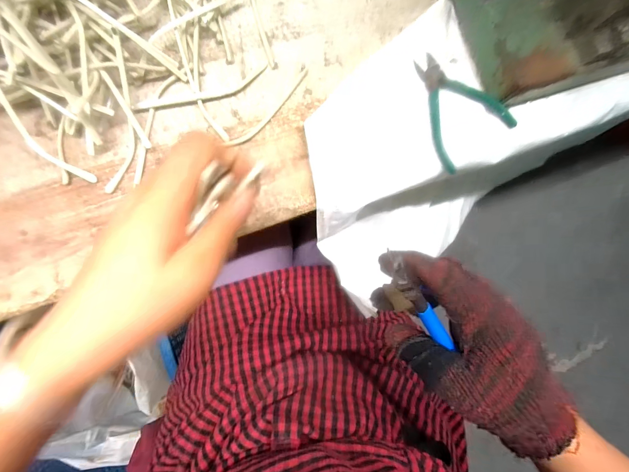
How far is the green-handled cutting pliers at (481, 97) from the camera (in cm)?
31.7
